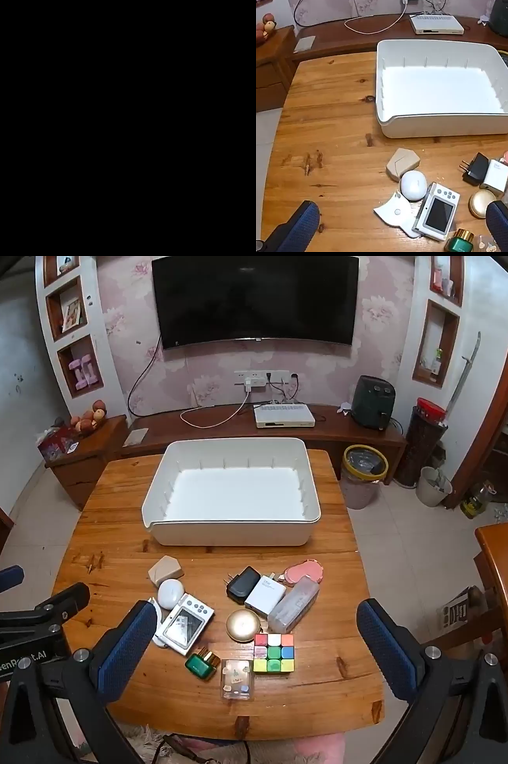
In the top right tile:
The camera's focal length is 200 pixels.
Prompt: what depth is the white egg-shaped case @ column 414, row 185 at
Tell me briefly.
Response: In camera coordinates, the white egg-shaped case @ column 414, row 185 has a depth of 33.0 centimetres.

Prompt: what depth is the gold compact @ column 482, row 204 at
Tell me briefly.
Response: In camera coordinates, the gold compact @ column 482, row 204 has a depth of 32.0 centimetres.

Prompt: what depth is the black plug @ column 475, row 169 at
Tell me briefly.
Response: In camera coordinates, the black plug @ column 475, row 169 has a depth of 34.5 centimetres.

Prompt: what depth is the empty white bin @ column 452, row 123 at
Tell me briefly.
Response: In camera coordinates, the empty white bin @ column 452, row 123 has a depth of 35.1 centimetres.

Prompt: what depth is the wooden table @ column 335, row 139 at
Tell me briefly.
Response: In camera coordinates, the wooden table @ column 335, row 139 has a depth of 39.5 centimetres.

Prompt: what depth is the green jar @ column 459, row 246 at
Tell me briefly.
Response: In camera coordinates, the green jar @ column 459, row 246 has a depth of 26.7 centimetres.

